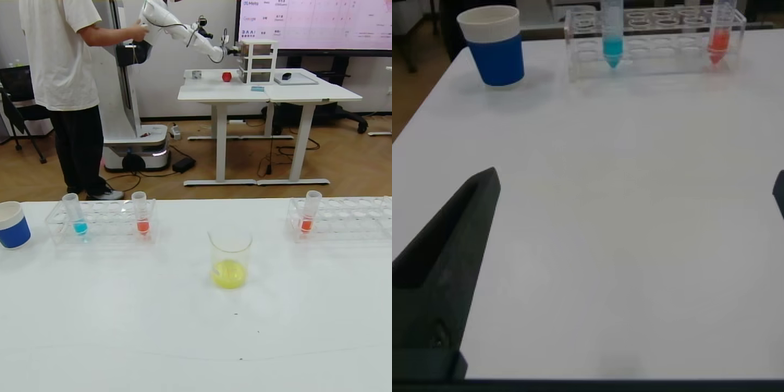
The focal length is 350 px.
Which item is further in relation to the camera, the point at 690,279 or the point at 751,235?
the point at 751,235

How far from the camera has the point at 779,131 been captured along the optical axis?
380mm

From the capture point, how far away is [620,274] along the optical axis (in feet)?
0.872

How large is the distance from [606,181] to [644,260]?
3.87 inches

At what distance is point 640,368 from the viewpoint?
21.6 centimetres

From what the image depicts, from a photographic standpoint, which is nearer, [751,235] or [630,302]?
[630,302]

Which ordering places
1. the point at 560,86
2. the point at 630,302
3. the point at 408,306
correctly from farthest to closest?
1. the point at 560,86
2. the point at 630,302
3. the point at 408,306

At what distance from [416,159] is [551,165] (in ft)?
0.490

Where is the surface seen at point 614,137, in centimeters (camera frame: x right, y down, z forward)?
(3.1, -6.5, 39.4)

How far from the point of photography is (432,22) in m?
3.117

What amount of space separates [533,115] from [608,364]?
31.0cm

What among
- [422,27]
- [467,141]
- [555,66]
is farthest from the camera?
[422,27]

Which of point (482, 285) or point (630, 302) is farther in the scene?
point (482, 285)

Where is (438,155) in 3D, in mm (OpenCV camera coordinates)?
(-163, -45, 394)

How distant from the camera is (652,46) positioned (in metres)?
0.507

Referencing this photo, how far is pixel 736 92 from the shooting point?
45.0 centimetres

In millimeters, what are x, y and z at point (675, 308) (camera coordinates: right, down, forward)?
(61, 78, 241)

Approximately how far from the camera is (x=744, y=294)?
0.800ft

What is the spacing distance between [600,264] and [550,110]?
0.242 metres

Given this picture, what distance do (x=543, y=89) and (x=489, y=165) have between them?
0.168m

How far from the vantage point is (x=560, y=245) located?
11.42 inches

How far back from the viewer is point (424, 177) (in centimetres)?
36.7

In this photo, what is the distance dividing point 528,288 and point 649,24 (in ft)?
1.304
